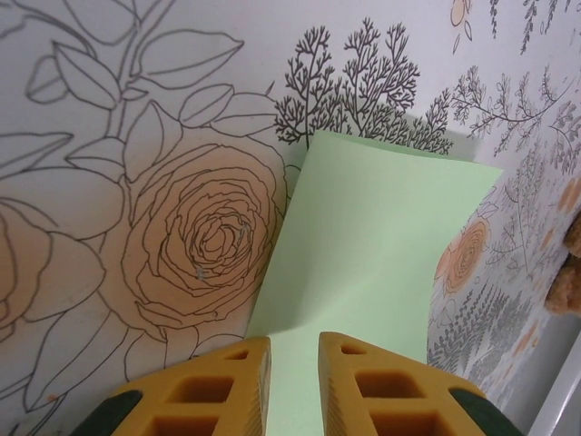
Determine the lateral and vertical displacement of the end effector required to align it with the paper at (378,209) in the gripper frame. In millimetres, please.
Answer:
right: 23 millimetres / up: 31 millimetres
